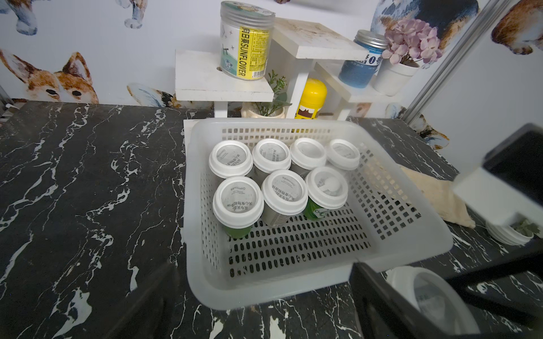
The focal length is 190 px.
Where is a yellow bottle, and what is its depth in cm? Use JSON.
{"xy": [314, 95], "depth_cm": 42.2}
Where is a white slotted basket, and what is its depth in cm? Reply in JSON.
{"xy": [387, 230], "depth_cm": 33.3}
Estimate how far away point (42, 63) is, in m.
0.41
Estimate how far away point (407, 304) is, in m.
0.07
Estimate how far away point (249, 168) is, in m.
0.30
